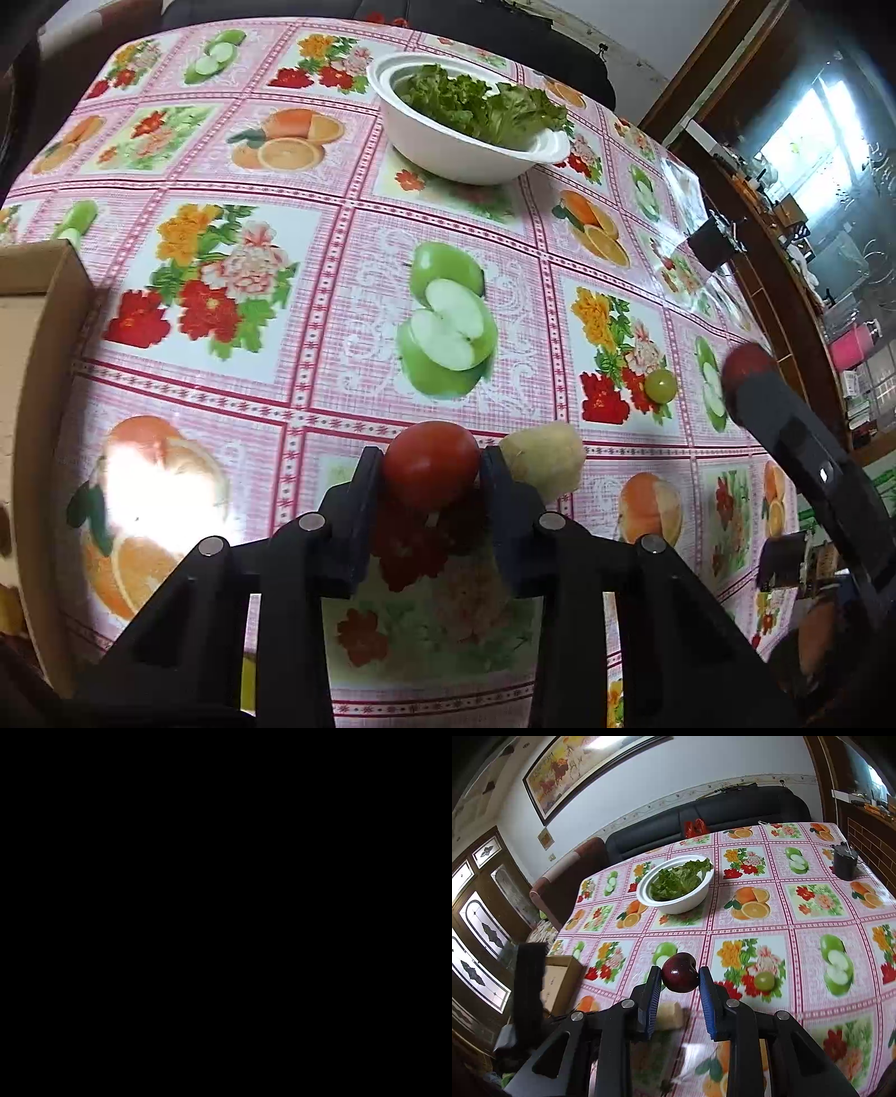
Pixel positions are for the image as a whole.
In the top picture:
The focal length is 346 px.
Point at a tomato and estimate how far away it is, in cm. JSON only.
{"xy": [430, 462], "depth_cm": 10.6}
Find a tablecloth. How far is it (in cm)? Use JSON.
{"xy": [336, 314], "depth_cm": 14.8}
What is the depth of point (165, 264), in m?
0.13
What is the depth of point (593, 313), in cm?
20.0
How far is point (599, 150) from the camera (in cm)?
29.8
